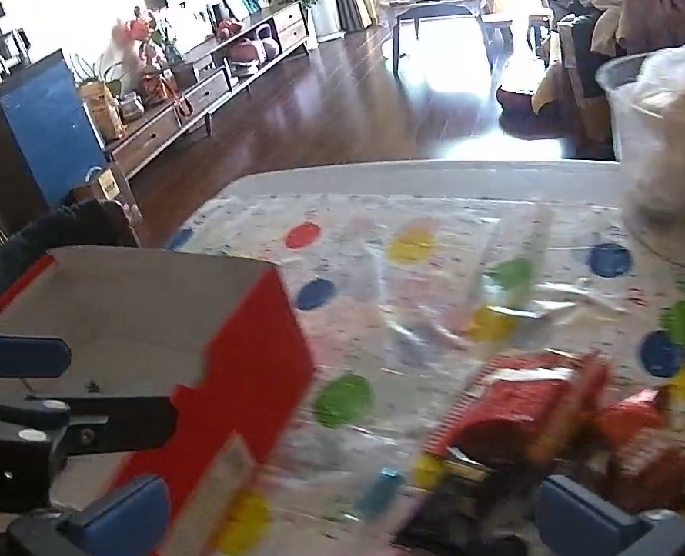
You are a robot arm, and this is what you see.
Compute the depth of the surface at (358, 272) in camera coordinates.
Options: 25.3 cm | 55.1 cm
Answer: 55.1 cm
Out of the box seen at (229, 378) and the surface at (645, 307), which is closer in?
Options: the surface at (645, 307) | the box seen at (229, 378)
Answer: the box seen at (229, 378)
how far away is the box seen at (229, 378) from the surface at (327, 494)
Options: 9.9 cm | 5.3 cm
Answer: 9.9 cm
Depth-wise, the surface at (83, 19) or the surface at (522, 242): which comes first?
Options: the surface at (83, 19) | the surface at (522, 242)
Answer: the surface at (522, 242)
